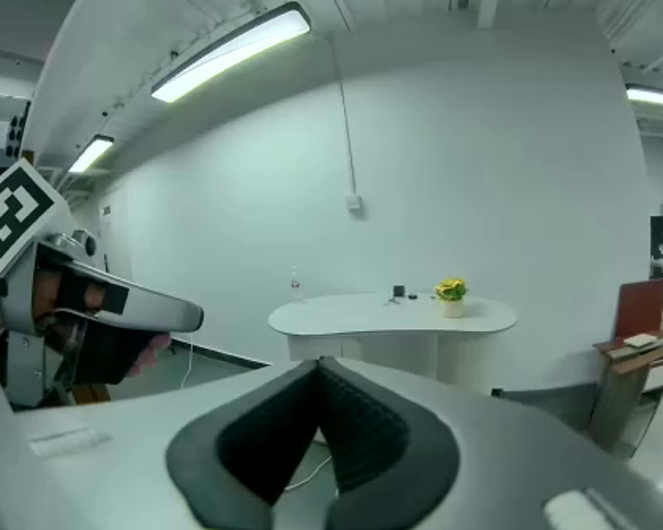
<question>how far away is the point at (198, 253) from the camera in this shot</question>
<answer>Around 2.04 m.</answer>
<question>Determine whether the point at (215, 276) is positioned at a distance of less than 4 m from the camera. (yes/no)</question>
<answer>Yes.</answer>
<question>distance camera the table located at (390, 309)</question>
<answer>Around 1.13 m.</answer>
